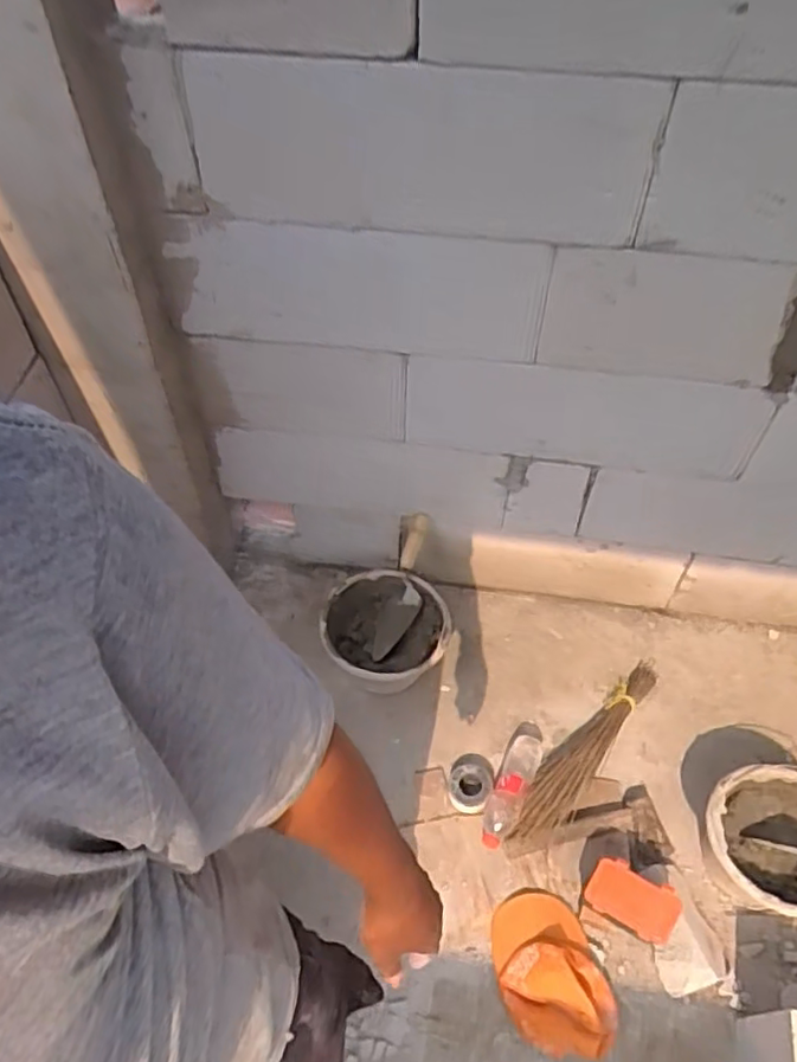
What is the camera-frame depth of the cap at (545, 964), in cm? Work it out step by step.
Edges: (511, 893), (593, 1059)
Physical size across the view: about 31.1 cm
Size in the image = sqrt((593 - 511)^2 + (1059 - 893)^2) = 185 px
Focal length: about 730 px
Distance from the camera = focal length * physical size / size in the image = 730 * 31.1 / 185 = 122.7 cm
